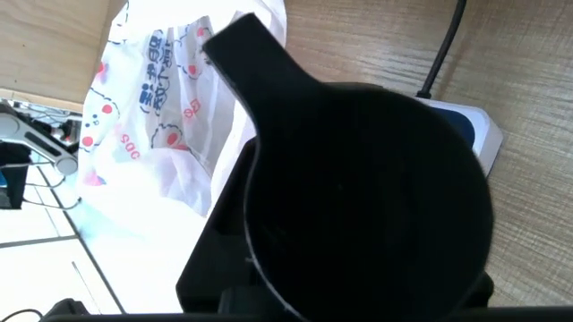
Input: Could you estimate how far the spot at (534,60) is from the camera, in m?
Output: Roughly 0.17 meters.
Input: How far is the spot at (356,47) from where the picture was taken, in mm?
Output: Roughly 240 millimeters.
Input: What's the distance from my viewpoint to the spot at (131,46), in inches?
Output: Roughly 15 inches.
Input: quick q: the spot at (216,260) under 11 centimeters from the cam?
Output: Yes.
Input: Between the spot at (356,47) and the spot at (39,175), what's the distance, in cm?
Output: Roughly 339 centimeters.
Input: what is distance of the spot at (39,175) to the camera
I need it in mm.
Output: Roughly 2684 millimeters.
